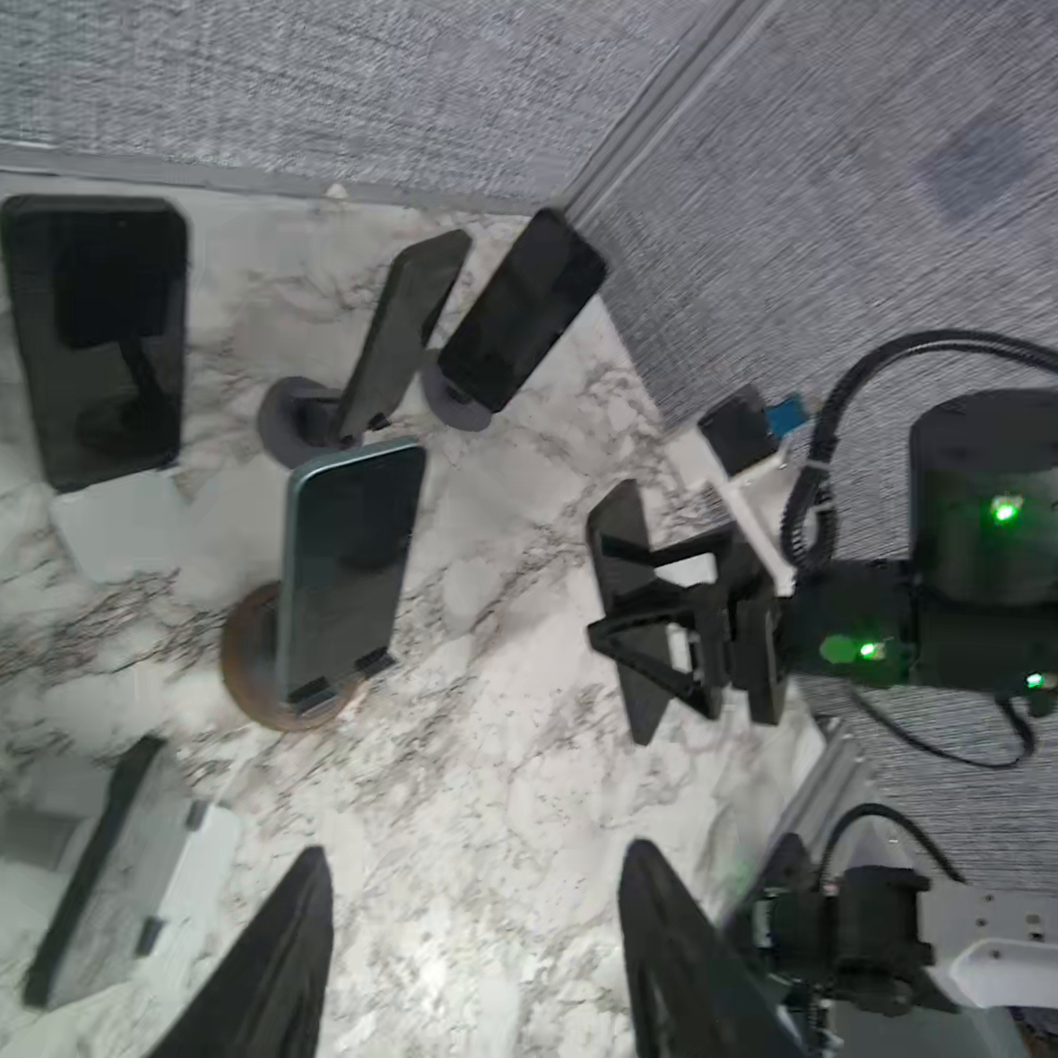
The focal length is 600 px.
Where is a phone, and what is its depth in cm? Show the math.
Location: (548, 279)
Opposite edges: (486, 285), (560, 337)
Span in pixels = sqrt((560 - 486)**2 + (337 - 285)**2) = 90 px
True span ~ 6.9 cm
Depth = focal length * true span / span in pixels = 600 * 6.9 / 90 = 46.0 cm
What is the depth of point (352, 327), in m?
0.524
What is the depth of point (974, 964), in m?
0.406
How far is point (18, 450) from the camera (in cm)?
34.7
